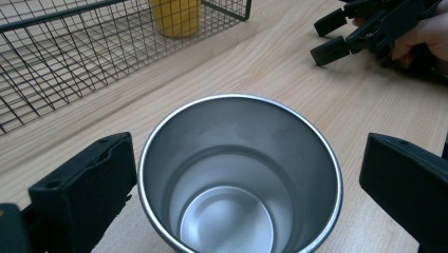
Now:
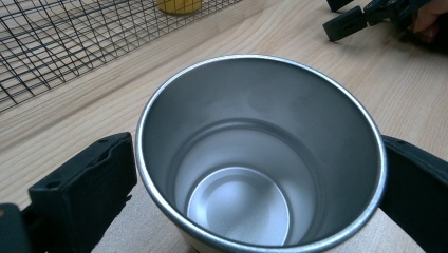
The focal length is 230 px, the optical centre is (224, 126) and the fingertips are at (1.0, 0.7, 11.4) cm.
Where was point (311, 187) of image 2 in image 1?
[291, 207]
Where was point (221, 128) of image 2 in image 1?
[212, 152]
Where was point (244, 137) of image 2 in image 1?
[232, 160]
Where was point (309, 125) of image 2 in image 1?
[287, 154]
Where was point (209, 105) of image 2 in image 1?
[201, 135]
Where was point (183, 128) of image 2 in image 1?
[178, 155]
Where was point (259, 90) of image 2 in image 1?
[245, 122]
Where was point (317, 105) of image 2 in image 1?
[294, 138]
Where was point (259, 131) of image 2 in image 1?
[245, 156]
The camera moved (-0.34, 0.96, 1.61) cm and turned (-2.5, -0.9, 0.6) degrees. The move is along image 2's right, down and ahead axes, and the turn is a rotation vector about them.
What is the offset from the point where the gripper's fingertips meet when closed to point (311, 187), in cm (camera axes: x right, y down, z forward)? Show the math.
Same point in image 1: (291, 207)
Lens distortion: small
Without the rotation = (291, 207) rotated by (2.5, 0.9, -0.6) degrees = (295, 196)
Disparity in x = 295 - 311 = -16 px
Pixels from centre = 295 - 224 = 71 px
Depth = (focal length · move right - pixels from centre · move ahead) / disparity = (230 · (-0.34) - 71 · 1.61) / (-16) = (-78.2 - 114.31) / (-16) = -192.51 / (-16) = 12.0 cm
Right of the camera = (x - centre x) · depth / focal length = (311 - 224) · 12.0 / 230 = 4.5 cm
Down from the camera = (y - centre y) · depth / focal length = (187 - 126) · 12.0 / 230 = 3.2 cm
From the fingertips = (right, down, depth) - fingertips = (4.5, 3.2, 12.0) - (1.0, 0.7, 11.4) = (3.5, 2.5, 0.6) cm
Between the fingers? no
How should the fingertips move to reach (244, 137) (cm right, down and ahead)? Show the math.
Same point in image 1: (232, 160)
Lens distortion: small
Without the rotation = (232, 160) rotated by (2.5, 0.9, -0.6) degrees = (236, 150)
Disparity in y = 150 - 137 = 13 px
Pixels from centre = 150 - 126 = 24 px
Depth = (focal length · move down - pixels from centre · move ahead) / disparity = (230 · 0.96 - 24 · 1.61) / 13 = (220.8 - 38.64) / 13 = 182.16 / 13 = 14.0 cm
Right of the camera = (x - centre x) · depth / focal length = (244 - 224) · 14.0 / 230 = 1.2 cm
Down from the camera = (y - centre y) · depth / focal length = (137 - 126) · 14.0 / 230 = 0.7 cm
From the fingertips = (right, down, depth) - fingertips = (1.2, 0.7, 14.0) - (1.0, 0.7, 11.4) = (0.2, 0.0, 2.6) cm
Between the fingers? no
